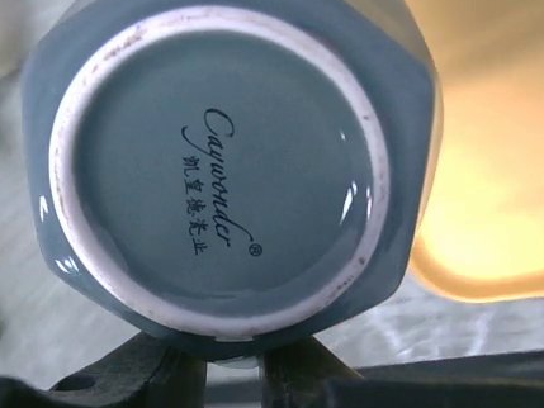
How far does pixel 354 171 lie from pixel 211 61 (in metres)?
0.025

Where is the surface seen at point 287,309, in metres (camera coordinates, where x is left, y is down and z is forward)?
(-0.002, 0.017, 0.080)

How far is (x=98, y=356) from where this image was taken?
20.58 inches

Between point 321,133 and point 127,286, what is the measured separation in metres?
0.037

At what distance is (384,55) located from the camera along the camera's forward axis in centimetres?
7.2

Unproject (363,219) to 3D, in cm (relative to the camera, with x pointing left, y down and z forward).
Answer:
(-1.3, 0.2, 7.5)

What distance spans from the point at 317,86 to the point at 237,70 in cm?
1.1

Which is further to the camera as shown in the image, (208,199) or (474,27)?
(474,27)

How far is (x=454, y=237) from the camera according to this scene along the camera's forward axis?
0.275 meters

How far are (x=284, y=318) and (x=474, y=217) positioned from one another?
0.213 m

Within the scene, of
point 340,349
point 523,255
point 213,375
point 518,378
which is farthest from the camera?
point 340,349

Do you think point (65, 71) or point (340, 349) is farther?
point (340, 349)

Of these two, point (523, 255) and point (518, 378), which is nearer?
point (523, 255)

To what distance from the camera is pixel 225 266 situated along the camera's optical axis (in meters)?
0.079

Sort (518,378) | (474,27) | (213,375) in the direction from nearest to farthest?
(213,375) → (474,27) → (518,378)

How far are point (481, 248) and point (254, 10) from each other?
239mm

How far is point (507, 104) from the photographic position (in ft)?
0.793

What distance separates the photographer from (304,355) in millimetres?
88

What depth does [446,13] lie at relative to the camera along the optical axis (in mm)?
243

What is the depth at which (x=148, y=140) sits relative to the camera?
7.2cm

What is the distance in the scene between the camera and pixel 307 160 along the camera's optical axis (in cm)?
7.3

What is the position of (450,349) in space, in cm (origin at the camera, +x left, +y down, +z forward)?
(-10.8, 8.8, 30.0)
